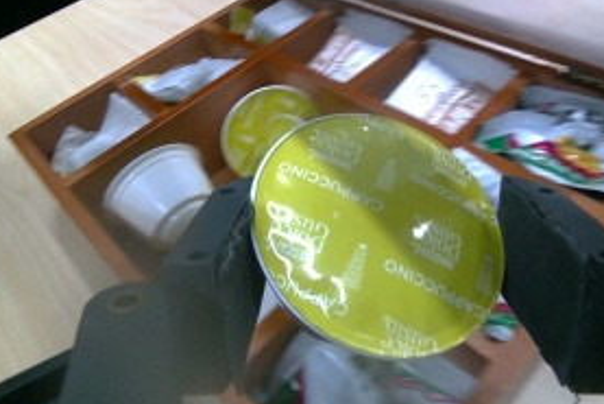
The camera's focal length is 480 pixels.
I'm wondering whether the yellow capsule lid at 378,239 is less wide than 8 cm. yep
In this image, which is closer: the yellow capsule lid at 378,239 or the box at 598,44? the yellow capsule lid
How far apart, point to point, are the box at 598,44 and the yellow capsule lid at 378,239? ~142 mm
